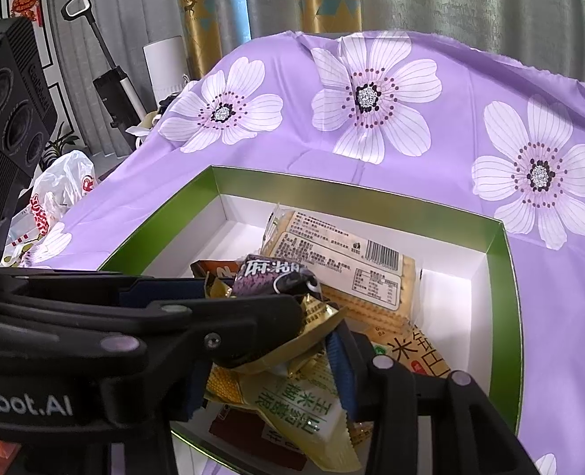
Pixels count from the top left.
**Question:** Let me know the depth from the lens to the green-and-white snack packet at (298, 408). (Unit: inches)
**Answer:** Approximately 4.1 inches.

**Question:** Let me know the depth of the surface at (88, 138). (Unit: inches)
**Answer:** Approximately 63.8 inches.

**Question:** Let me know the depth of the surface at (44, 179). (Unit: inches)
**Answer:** Approximately 19.4 inches.

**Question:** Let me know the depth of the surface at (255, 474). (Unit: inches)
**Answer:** Approximately 2.9 inches.

